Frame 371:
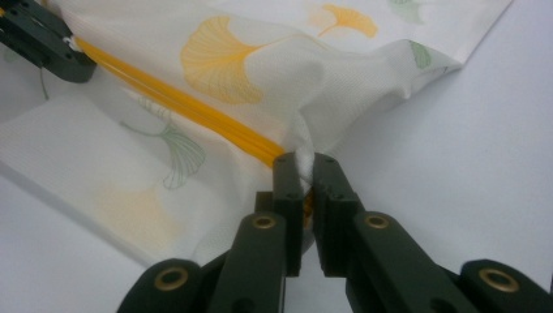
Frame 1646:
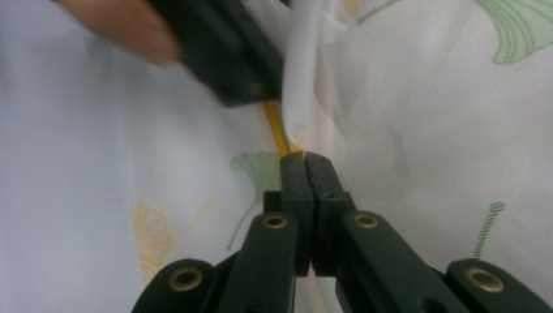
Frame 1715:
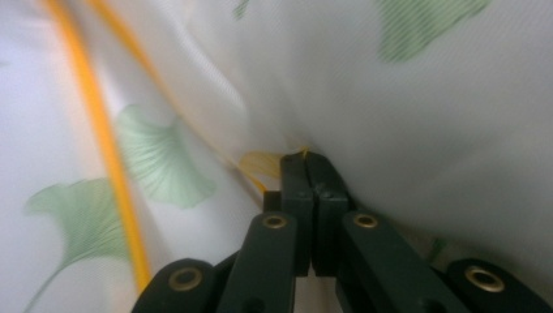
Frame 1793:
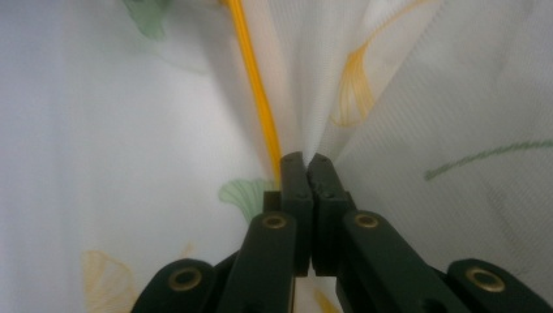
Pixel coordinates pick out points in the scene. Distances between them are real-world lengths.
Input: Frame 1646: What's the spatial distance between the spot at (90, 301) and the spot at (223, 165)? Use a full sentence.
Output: Taking depth into account, the spot at (90, 301) and the spot at (223, 165) are 93 millimetres apart.
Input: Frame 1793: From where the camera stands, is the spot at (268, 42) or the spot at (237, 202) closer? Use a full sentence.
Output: When the spot at (268, 42) and the spot at (237, 202) are compared by distance to the camera, the closer is the spot at (237, 202).
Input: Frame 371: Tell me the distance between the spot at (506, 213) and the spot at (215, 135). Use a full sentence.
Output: In the real scene, the spot at (506, 213) and the spot at (215, 135) are separated by 181 millimetres, point to point.
